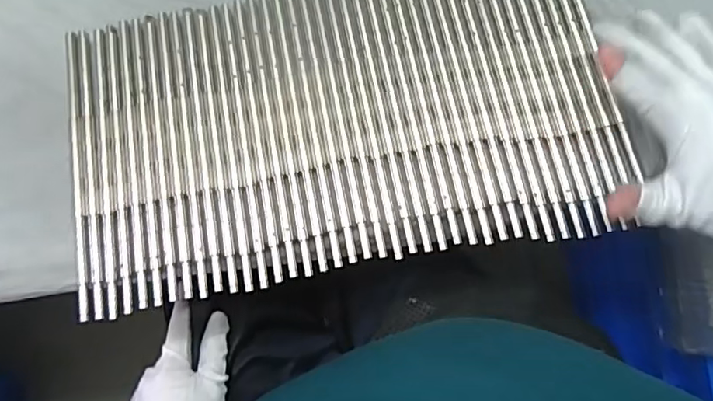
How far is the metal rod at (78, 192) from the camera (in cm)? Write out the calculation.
Endpoints: (74, 32), (80, 321)
Physical size ~ 20.5 cm
Apparent size = sqrt((80 - 74)**2 + (321 - 32)**2) = 289 px
Focal length ~ 540 px
Depth = focal length * physical size / apparent size = 540 * 20.5 / 289 = 38.3 cm
